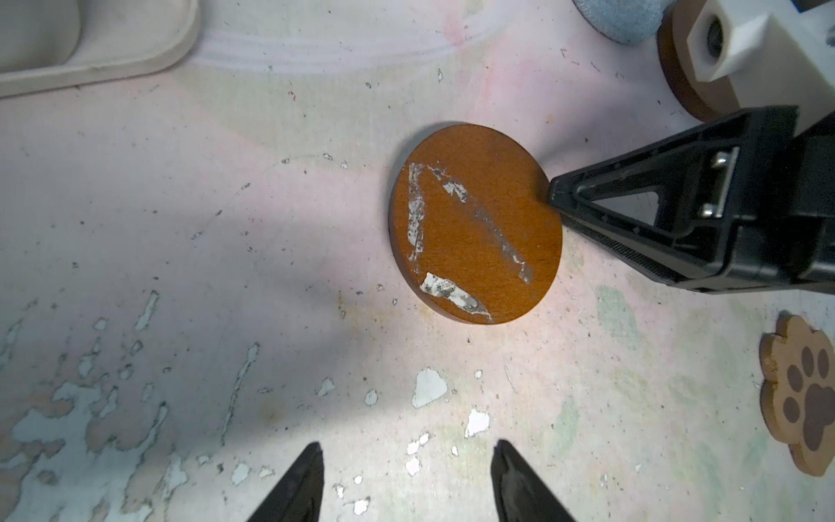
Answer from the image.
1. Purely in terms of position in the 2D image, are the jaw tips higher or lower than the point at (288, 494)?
higher
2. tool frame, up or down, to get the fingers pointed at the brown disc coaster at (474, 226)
up
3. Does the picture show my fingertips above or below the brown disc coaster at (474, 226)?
below
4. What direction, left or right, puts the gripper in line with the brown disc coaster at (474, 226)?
right
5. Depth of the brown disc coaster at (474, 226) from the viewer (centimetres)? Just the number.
16.5
